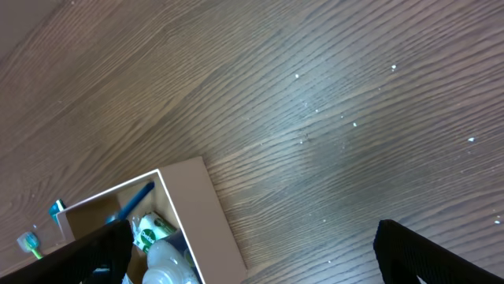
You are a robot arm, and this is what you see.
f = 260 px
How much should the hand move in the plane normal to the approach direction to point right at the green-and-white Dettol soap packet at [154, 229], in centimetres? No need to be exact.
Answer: Move the gripper 15 cm left and 21 cm down.
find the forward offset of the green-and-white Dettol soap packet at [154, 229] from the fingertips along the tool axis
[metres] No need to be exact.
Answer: 0.23 m forward.
